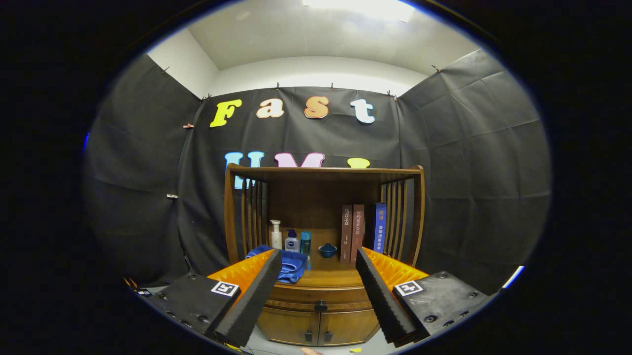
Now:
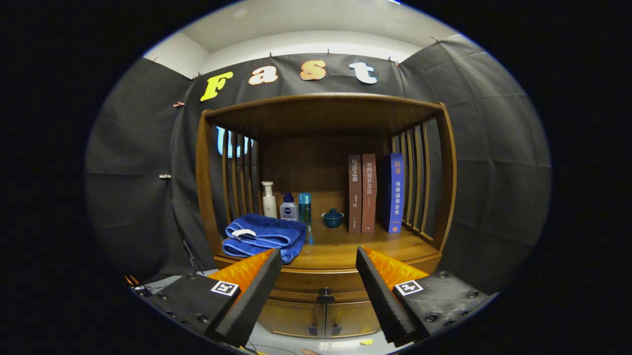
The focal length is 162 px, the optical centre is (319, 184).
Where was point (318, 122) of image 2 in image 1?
[320, 177]
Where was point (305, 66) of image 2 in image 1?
[309, 102]
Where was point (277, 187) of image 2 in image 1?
[283, 223]
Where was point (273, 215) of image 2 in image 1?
[279, 246]
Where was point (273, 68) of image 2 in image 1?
[280, 101]
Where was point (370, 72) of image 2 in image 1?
[369, 110]
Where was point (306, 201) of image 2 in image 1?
[307, 237]
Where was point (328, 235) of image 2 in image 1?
[323, 263]
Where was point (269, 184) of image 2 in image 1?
[277, 223]
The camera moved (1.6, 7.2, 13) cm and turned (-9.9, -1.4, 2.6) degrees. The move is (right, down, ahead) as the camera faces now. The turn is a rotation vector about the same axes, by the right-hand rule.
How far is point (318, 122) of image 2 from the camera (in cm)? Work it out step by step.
Match in image 1: (320, 177)
Lens distortion: too large to triangulate
Estimated depth: about 40.2 cm
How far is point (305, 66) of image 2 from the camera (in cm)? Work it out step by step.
Match in image 1: (309, 102)
Lens distortion: too large to triangulate
Estimated depth: about 92.4 cm
